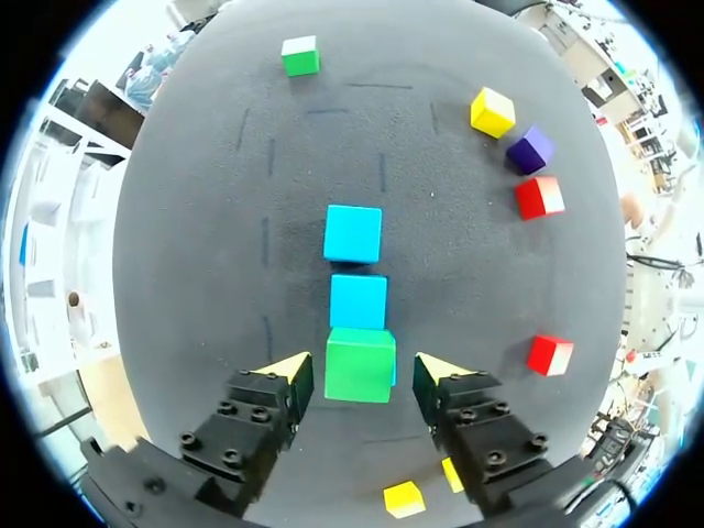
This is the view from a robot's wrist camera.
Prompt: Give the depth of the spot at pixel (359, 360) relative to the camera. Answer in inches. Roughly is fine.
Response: 4 in.

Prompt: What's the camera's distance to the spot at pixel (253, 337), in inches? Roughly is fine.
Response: 6 in.

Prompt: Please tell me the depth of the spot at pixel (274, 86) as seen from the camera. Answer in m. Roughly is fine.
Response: 0.15 m.

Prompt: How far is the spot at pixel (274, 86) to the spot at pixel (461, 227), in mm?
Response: 207 mm.

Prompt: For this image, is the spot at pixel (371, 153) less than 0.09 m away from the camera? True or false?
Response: False.

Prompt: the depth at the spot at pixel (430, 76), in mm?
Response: 159 mm.

